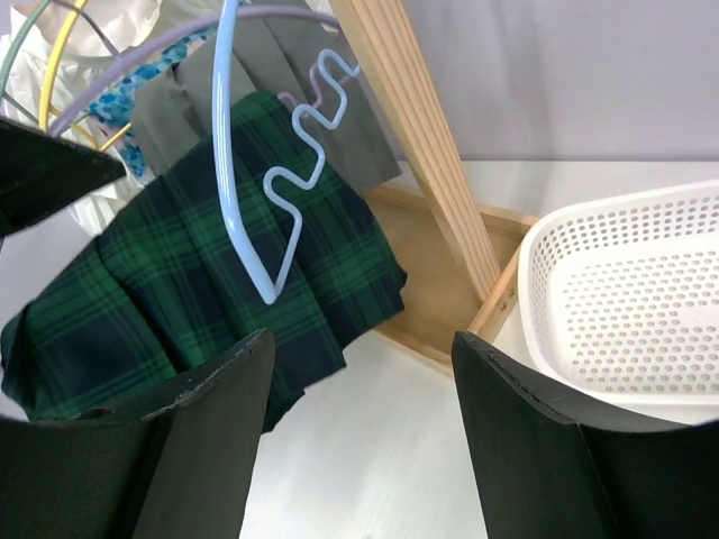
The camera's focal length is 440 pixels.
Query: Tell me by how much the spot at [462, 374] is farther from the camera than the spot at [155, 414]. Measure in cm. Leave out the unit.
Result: 5.8
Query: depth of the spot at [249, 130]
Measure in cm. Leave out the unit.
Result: 34.2
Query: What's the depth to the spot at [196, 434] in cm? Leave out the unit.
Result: 8.3
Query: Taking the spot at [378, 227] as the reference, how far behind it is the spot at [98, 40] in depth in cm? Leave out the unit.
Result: 13.7
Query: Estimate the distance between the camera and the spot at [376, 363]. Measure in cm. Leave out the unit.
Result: 61.6
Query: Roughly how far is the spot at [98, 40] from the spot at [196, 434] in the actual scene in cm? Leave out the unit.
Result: 60.1
